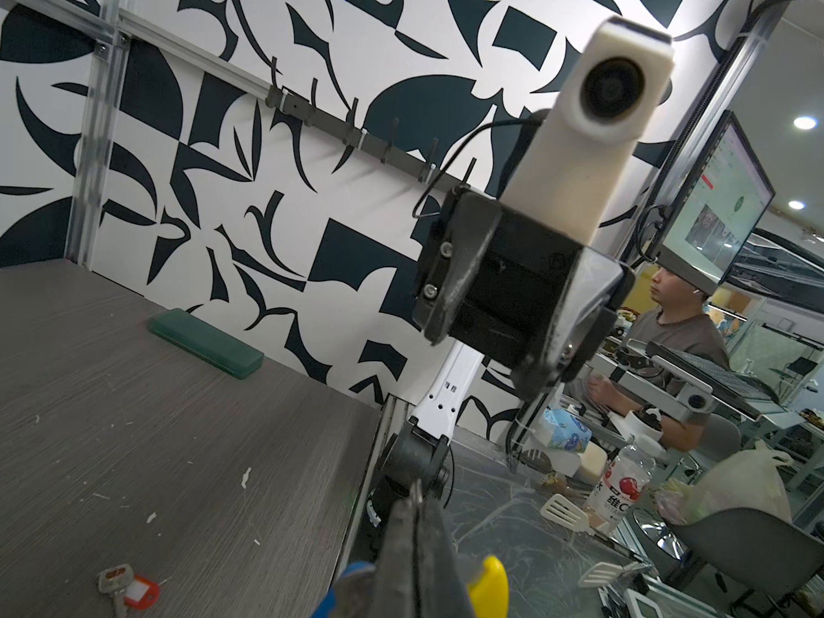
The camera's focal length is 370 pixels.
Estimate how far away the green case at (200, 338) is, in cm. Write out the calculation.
Real size: about 20.4 cm
Edge pixels: (156, 315), (256, 369)
Size in pixels = sqrt((256 - 156)^2 + (369 - 315)^2) = 114 px
Depth = focal length * real size / size in pixels = 370 * 20.4 / 114 = 66.2 cm
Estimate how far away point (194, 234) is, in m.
0.776
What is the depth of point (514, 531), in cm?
62.7
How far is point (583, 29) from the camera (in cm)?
63.4
